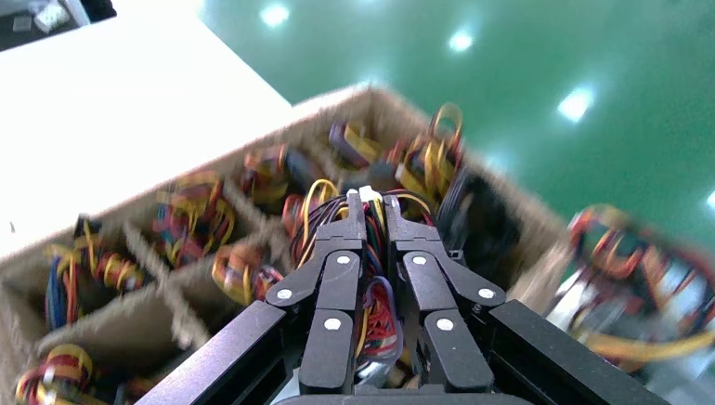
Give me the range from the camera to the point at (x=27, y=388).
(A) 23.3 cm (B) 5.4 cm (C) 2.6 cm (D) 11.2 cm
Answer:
(A)
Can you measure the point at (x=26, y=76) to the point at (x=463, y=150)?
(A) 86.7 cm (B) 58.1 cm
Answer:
(A)
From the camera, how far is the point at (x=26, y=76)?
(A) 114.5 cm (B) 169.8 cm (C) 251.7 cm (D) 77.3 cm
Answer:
(D)
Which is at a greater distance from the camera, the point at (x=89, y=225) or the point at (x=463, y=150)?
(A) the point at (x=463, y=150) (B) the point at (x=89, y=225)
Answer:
(A)
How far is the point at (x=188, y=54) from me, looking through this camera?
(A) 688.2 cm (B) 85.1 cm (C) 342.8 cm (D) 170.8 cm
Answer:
(B)
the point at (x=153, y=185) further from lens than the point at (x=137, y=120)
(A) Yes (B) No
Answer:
(B)
